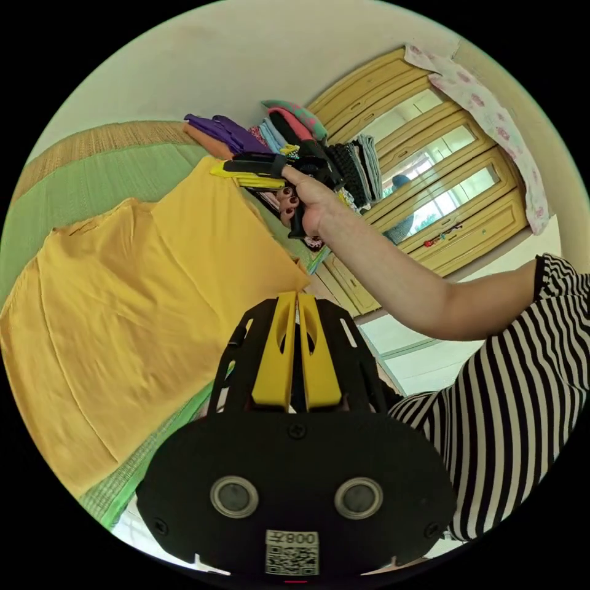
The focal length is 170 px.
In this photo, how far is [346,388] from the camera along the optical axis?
0.216 ft

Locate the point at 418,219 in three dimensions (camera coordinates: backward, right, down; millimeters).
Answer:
(-1469, 1290, -854)

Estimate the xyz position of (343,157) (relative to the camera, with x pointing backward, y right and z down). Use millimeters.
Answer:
(-1031, 352, -1086)

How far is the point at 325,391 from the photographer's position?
65mm

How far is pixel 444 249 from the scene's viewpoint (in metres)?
1.444

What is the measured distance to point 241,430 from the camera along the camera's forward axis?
0.152 ft

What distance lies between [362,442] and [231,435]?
0.044 metres

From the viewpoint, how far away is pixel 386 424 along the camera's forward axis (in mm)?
46

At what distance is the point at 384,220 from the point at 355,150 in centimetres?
83.9

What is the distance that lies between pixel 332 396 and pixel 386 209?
6.587 ft

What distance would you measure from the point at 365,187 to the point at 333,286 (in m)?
1.145

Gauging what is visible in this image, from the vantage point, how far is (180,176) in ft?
1.565

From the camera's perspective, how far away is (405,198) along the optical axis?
55.14 inches

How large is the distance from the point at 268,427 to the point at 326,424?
1.9 centimetres

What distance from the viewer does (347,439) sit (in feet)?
0.143

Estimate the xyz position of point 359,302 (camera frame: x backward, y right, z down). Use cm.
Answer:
(-200.6, 74.7, 3.2)

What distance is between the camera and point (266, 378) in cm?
7.0
